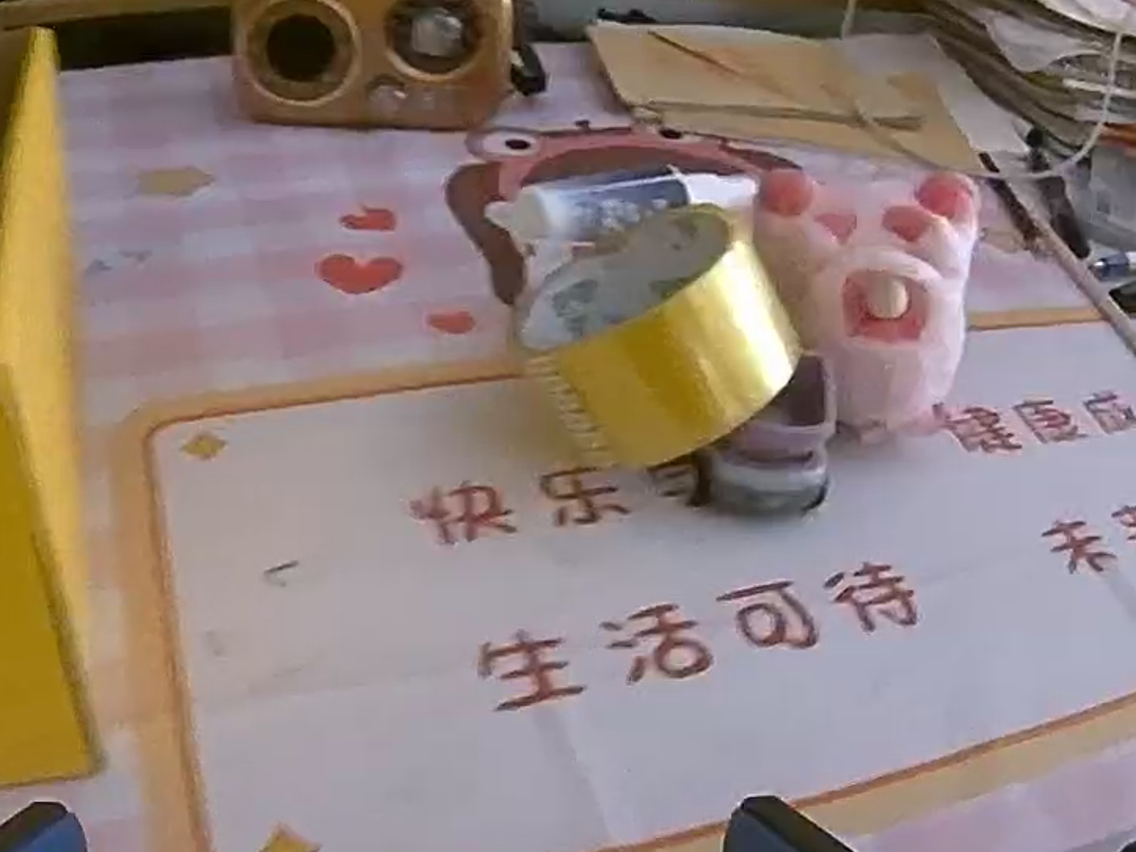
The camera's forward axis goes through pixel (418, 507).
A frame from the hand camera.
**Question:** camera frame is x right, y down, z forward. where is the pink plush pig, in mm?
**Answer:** (148, -86, 350)

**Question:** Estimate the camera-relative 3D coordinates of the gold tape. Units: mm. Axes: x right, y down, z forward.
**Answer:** (67, -52, 305)

